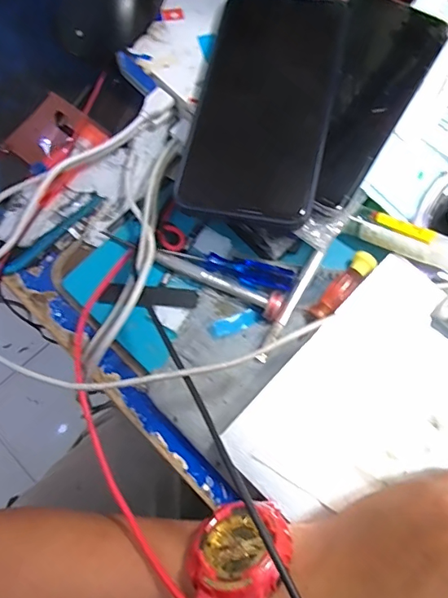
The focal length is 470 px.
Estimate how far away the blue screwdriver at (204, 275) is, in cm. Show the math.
Opposite edges: (155, 262), (295, 276)
Physical size across the line of sight ≈ 8.8 cm
Size in pixels = sqrt((295 - 155)^2 + (276 - 262)^2) = 141 px
Distance = focal length * physical size / size in pixels = 470 * 8.8 / 141 = 29.3 cm
